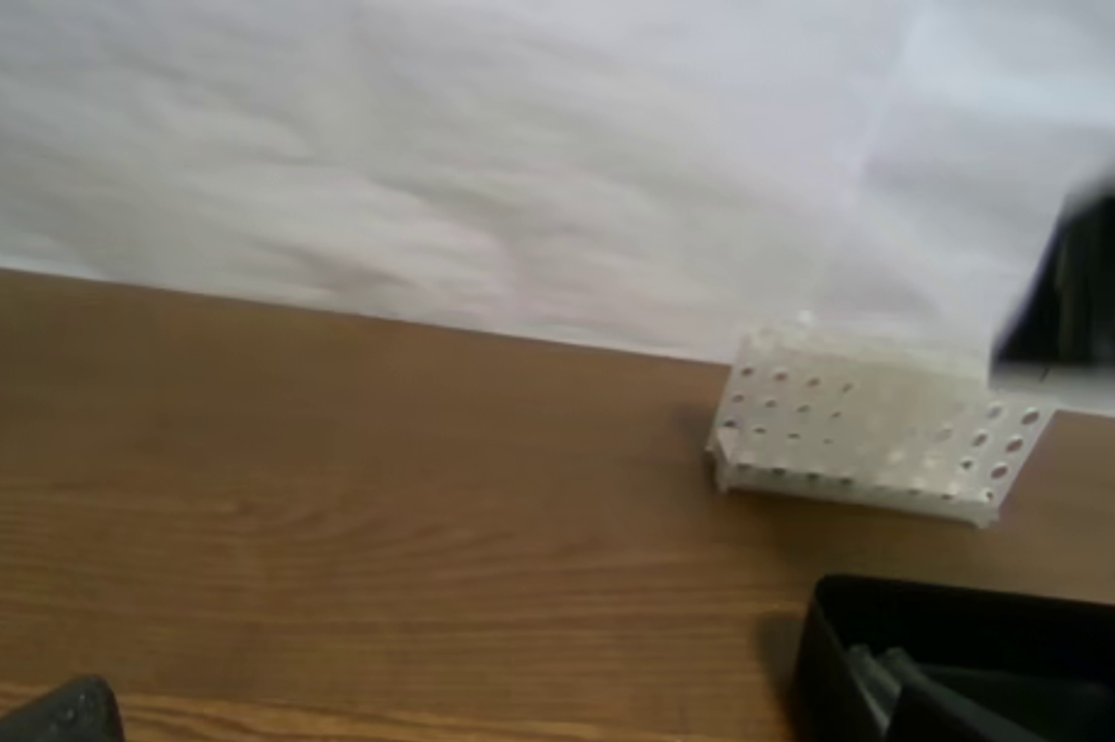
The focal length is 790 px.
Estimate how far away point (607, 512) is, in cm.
44.4
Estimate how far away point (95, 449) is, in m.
0.421
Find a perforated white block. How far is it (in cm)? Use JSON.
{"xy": [861, 420], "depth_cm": 47.1}
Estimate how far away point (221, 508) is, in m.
0.395
